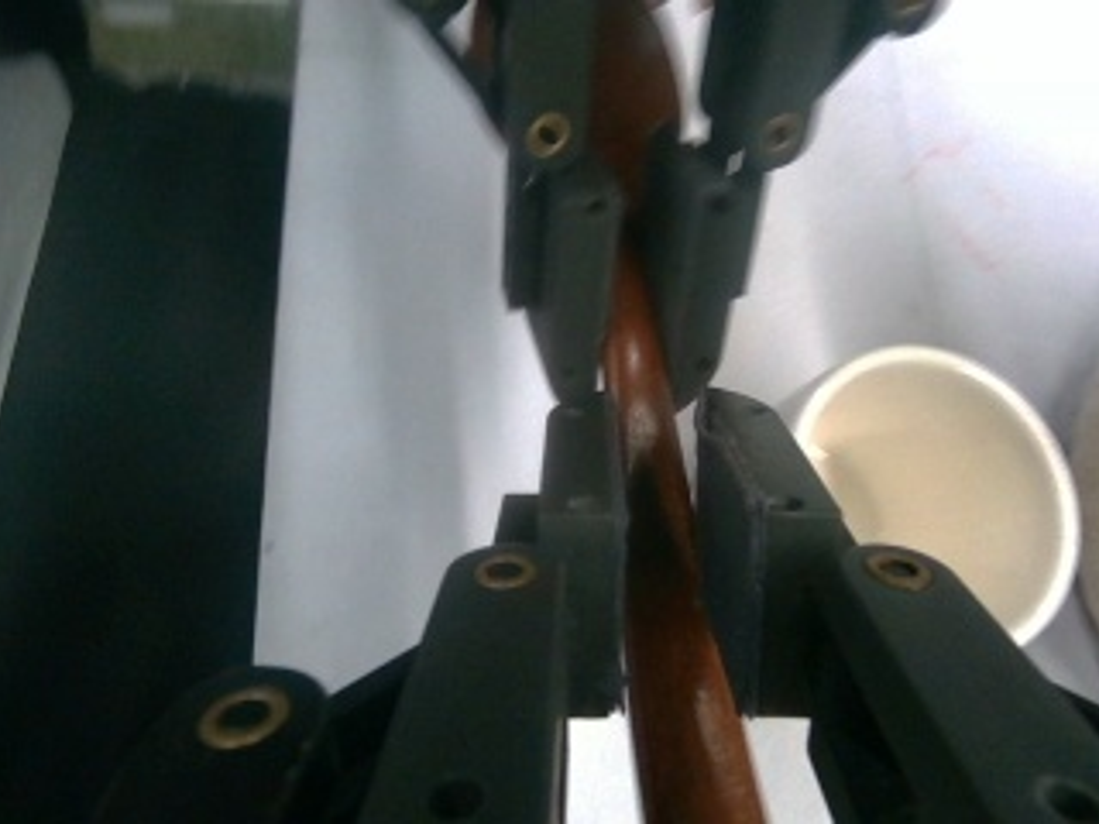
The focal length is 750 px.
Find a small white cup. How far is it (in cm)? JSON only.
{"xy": [932, 448], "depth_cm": 17.8}
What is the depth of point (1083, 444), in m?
0.212
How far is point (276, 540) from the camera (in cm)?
18.9
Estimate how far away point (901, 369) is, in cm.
15.6
